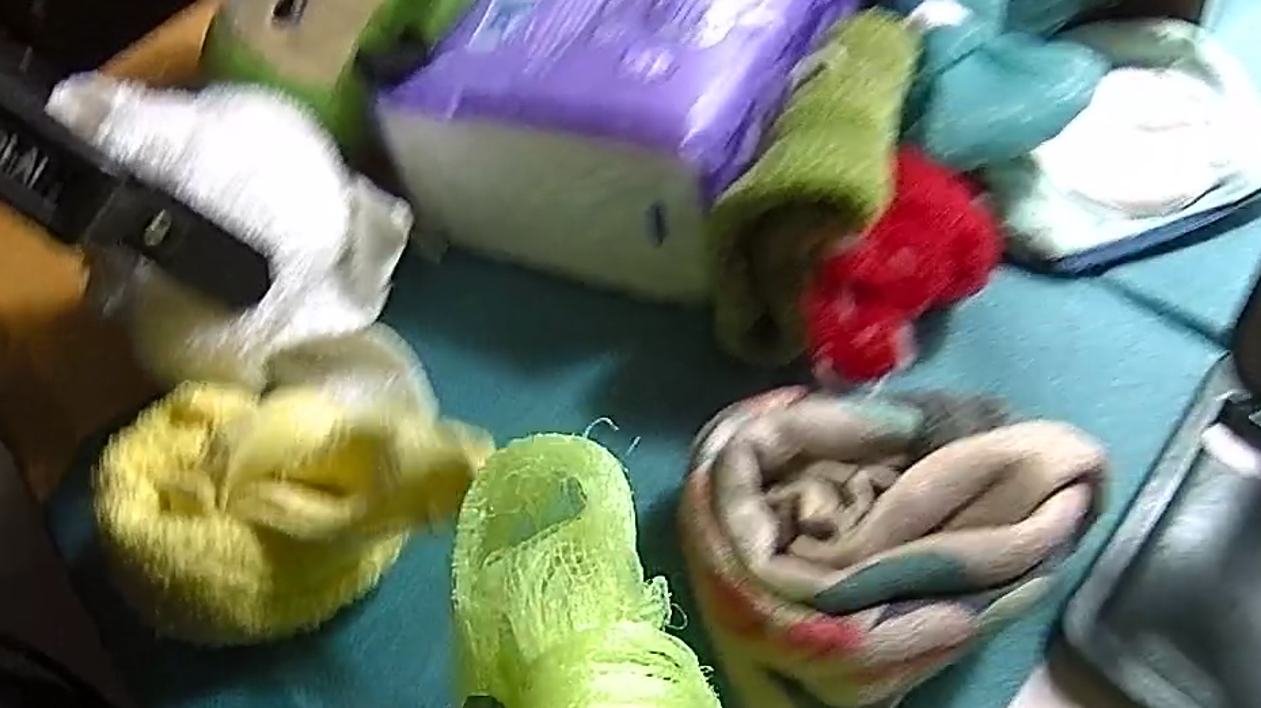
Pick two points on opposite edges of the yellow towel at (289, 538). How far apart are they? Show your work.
Physical size: about 5.7 cm
Edge pixels: (287, 635), (294, 387)
Apparent size = sqrt((294 - 287)^2 + (635 - 387)^2) = 248 px
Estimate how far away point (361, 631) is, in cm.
23.8
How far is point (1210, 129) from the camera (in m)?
0.258
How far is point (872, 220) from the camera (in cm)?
21.1
